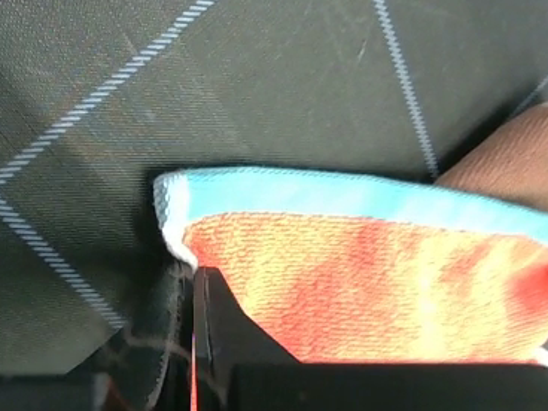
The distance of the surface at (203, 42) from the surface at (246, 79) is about 0.6 inches.
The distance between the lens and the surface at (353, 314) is 7.2 inches.
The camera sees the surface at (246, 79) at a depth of 5.7 inches.
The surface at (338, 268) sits 7.0 inches from the camera.
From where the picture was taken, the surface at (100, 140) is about 5.0 inches away.
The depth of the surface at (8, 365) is 5.2 inches.
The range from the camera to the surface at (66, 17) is 4.4 inches.
